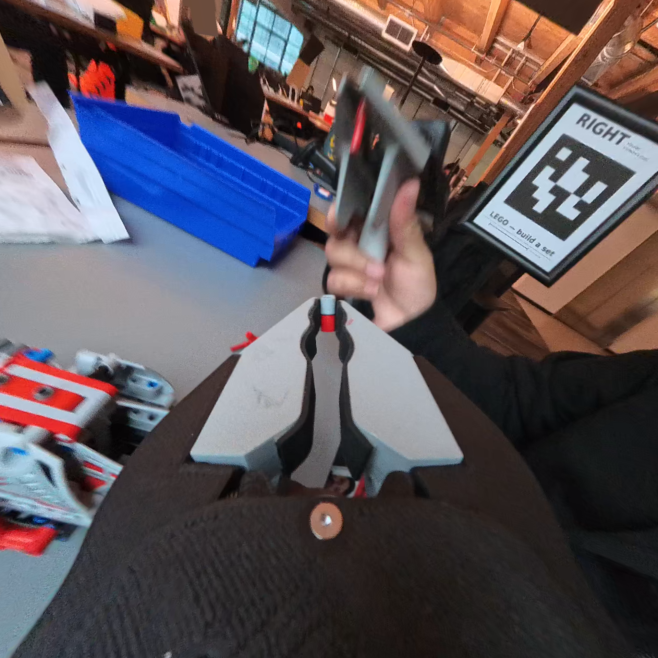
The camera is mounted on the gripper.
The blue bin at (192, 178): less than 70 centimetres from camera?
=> yes
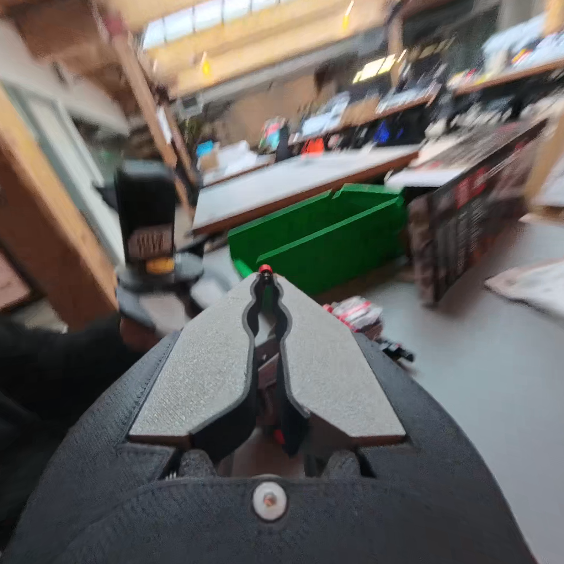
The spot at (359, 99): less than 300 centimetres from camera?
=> no
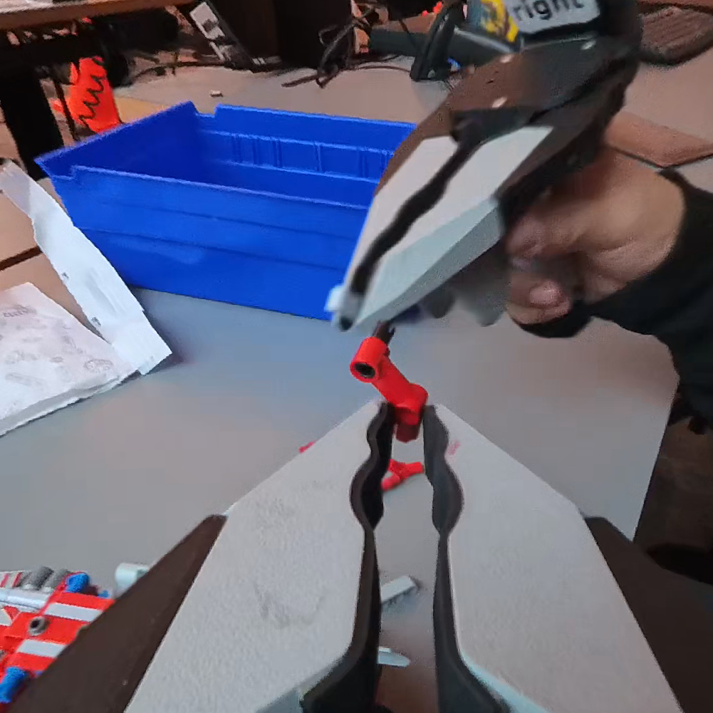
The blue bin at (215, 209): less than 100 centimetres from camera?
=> yes
